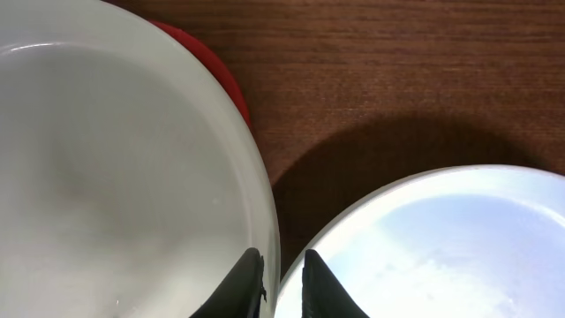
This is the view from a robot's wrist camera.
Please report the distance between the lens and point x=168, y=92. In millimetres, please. Approx. 131 mm.
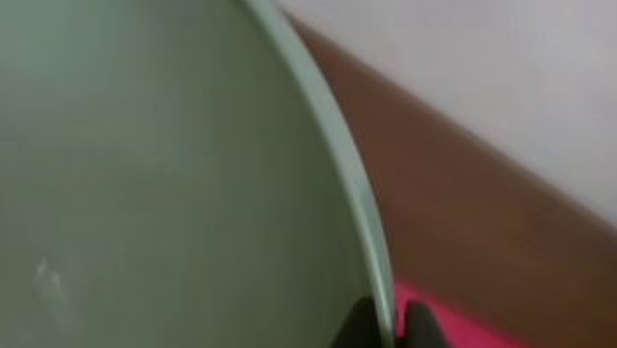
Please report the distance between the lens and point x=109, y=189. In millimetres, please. Approx. 125 mm.
